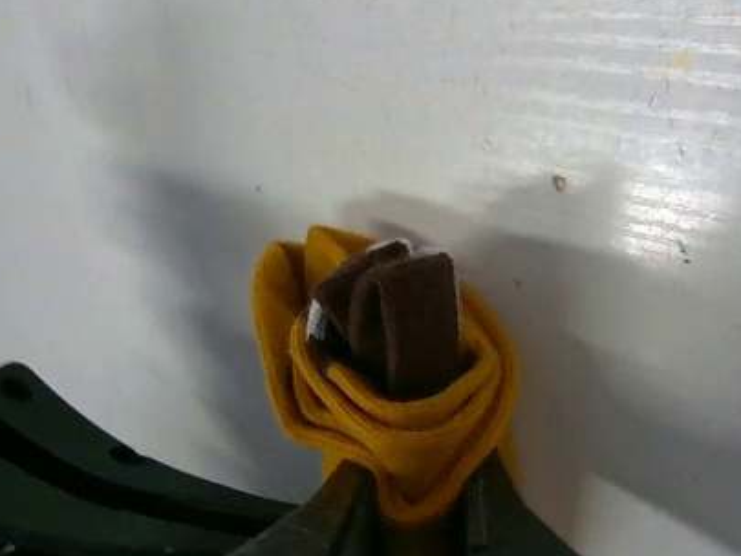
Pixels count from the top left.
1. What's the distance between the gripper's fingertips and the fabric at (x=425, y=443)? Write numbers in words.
one inch
